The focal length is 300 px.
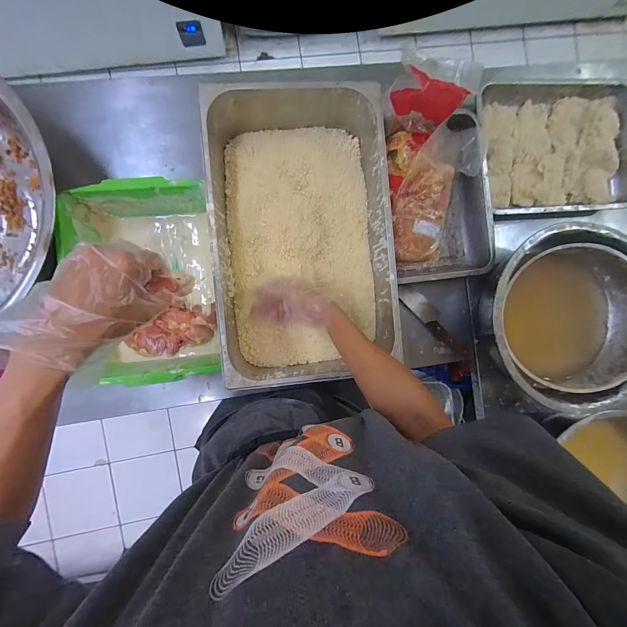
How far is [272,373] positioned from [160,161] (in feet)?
1.73

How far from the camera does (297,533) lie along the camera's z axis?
230 mm

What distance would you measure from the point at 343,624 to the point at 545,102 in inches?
40.95

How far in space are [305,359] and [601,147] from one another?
906 millimetres

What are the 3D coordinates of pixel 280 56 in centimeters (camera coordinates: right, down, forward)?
(-17.7, -138.2, 162.4)

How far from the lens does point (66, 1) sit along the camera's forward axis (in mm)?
1559

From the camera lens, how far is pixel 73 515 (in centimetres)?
155.9

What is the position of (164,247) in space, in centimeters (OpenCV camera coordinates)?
(-32.5, -14.3, 65.7)

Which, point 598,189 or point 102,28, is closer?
point 598,189

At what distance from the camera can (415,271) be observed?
2.401 ft

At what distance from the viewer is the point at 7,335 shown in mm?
247

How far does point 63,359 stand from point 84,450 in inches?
67.41

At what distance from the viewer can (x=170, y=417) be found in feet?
5.22

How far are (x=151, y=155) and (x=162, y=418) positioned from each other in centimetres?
149.2

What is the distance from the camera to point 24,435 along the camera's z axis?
261mm

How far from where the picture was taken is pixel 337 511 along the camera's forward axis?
0.25 metres

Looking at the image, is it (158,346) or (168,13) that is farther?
(168,13)

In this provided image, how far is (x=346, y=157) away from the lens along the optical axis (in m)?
0.65

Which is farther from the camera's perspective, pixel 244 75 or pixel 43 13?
pixel 43 13

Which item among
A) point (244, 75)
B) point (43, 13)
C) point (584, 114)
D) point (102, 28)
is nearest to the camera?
point (244, 75)

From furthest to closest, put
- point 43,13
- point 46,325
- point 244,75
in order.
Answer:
point 43,13 > point 244,75 > point 46,325

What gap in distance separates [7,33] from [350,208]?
2064 mm

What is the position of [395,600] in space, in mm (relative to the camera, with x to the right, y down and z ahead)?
(47, 165, 174)
